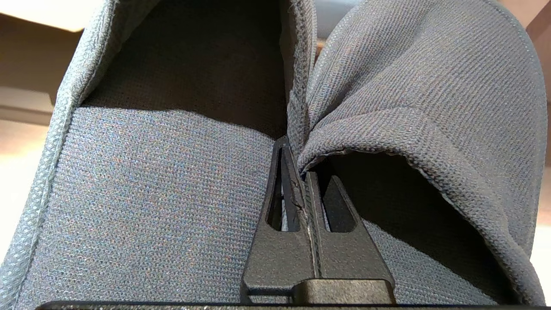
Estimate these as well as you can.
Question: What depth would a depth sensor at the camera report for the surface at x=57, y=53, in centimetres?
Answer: 87.9

